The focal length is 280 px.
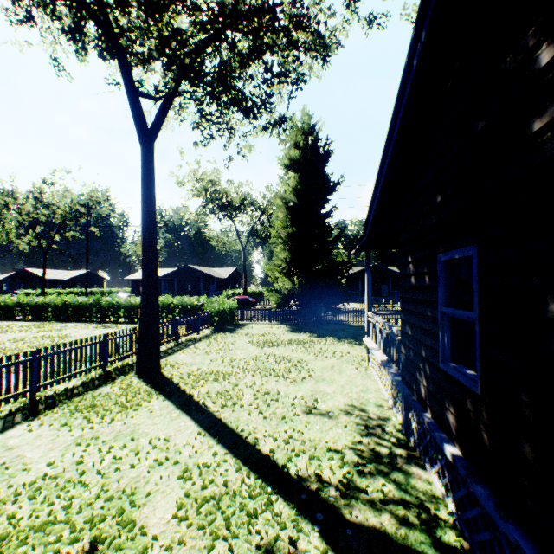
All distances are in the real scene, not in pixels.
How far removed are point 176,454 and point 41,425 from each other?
3.45 m

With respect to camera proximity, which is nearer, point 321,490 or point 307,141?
point 321,490

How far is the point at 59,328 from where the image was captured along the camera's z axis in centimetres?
2003

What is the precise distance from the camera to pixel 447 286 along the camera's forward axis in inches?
153

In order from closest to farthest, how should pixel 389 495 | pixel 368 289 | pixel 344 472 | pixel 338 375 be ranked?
pixel 389 495 < pixel 344 472 < pixel 338 375 < pixel 368 289

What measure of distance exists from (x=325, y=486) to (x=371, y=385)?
4818mm

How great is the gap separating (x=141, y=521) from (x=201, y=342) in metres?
11.7

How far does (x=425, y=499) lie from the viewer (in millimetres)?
4020

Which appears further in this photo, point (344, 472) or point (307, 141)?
point (307, 141)

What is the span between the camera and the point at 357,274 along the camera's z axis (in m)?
48.0

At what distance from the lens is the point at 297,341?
583 inches

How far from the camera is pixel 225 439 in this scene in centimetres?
561

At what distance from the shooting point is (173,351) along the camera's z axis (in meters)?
13.0

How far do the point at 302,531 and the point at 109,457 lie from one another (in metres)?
3.70

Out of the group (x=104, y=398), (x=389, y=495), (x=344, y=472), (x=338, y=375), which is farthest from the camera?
(x=338, y=375)

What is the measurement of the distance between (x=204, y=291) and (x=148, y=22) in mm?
39800

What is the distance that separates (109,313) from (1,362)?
1913cm

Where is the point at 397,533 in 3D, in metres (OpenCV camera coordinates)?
(1.52, 3.22, 3.48)

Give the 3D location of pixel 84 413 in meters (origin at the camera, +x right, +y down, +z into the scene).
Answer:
(-4.62, 3.27, 6.64)

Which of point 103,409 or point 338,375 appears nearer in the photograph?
point 103,409

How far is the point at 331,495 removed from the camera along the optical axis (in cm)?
411

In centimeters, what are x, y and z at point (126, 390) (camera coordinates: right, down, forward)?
(-436, 330, 804)

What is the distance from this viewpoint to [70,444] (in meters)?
5.43
